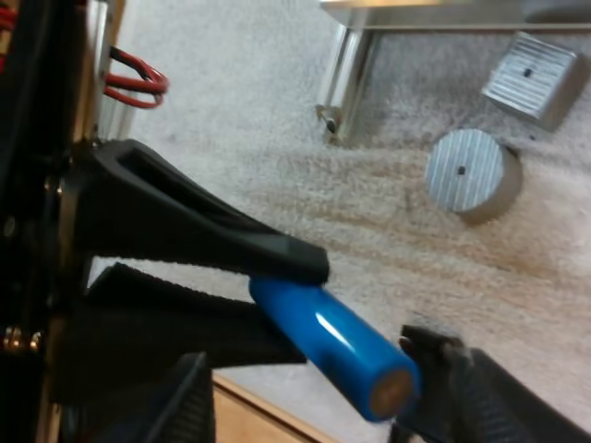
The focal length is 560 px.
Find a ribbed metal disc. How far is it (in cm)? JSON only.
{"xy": [473, 175], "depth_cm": 32.2}
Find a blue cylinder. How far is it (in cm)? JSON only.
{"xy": [374, 374], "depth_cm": 13.5}
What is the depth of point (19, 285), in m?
0.141
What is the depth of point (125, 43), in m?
0.679
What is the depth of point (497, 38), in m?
0.358
